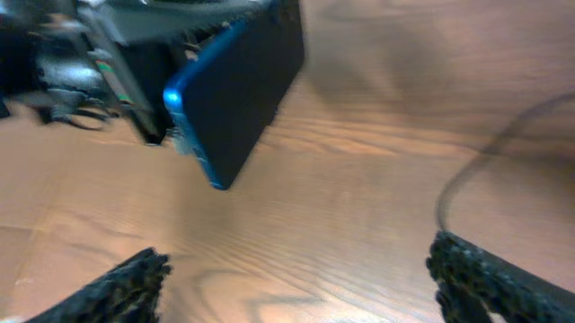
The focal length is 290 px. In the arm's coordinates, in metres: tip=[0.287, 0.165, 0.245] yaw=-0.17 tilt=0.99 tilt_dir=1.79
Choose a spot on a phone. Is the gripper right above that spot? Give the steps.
Phone: pixel (225, 93)
Where the gripper would land: (412, 292)
Error right in the image ≈ -0.041 m
Error up in the image ≈ 0.091 m
Image right, in the arm's axes = (cos(yaw), sin(yaw)) = (cos(-0.17), sin(-0.17)) = (0.986, -0.169)
Image up, in the arm's axes = (-sin(yaw), cos(yaw)) = (0.169, 0.986)
Move = error right × image right + error up × image up = -0.041 × (0.986, -0.169) + 0.091 × (0.169, 0.986) = (-0.025, 0.097) m
Target = tip + move = (0.287, 0.165) + (-0.025, 0.097) = (0.262, 0.262) m
Length of the move = √((-0.025)² + 0.097²) = 0.100 m
Lined up (within 0.02 m)? 0.100 ≥ 0.02, so no
